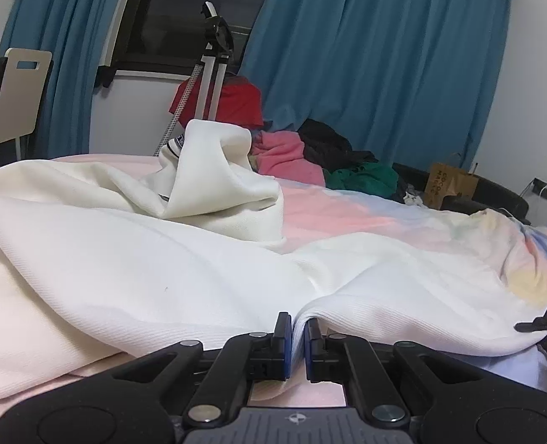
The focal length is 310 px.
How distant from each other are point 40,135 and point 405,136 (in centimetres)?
240.0

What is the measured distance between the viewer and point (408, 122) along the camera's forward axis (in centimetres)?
191.7

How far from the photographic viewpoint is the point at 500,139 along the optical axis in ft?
5.720

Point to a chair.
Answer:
(17, 101)

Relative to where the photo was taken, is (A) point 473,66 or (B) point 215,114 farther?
(A) point 473,66

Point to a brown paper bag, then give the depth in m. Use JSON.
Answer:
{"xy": [453, 185], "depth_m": 1.656}

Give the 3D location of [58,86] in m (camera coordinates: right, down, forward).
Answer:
(-1.327, -0.856, 1.466)

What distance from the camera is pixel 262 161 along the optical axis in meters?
1.446

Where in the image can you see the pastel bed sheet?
(379, 215)

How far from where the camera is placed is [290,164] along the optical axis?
55.66 inches

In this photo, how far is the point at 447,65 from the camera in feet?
5.790

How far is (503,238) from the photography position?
647mm

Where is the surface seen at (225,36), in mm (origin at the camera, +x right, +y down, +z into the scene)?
(-206, -754, 1114)

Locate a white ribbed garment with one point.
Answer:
[177, 257]

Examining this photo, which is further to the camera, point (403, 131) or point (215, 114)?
point (403, 131)

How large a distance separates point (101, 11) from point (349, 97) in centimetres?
164.7

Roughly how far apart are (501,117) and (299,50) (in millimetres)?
1485

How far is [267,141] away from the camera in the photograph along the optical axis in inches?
60.17

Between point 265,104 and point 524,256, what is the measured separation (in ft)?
4.987

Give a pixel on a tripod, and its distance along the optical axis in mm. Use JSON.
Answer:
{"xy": [207, 68], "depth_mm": 1127}

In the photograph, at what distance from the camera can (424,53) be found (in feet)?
5.556
